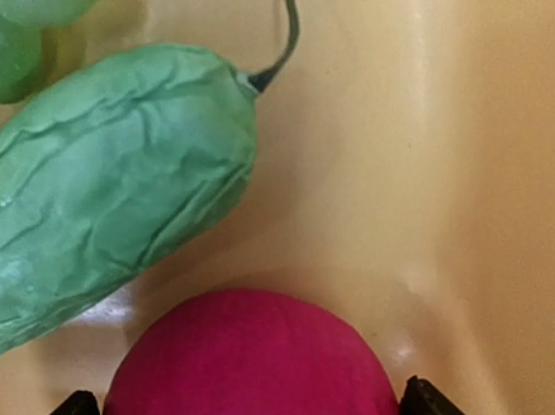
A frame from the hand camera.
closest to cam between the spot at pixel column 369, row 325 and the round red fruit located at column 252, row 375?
the round red fruit located at column 252, row 375
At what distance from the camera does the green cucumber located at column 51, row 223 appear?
2.4 inches
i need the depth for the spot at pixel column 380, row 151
4.3 inches
